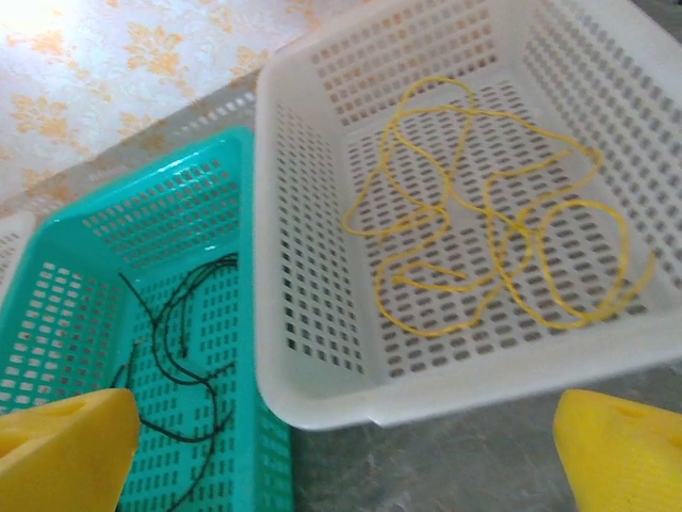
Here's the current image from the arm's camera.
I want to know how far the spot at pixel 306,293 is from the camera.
28 centimetres.

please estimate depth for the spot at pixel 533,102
37 centimetres.

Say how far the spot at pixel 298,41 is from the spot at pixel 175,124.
16 centimetres.

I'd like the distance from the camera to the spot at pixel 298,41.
39 centimetres.

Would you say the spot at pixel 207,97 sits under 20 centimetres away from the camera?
No.

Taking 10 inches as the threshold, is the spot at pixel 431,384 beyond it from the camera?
No.

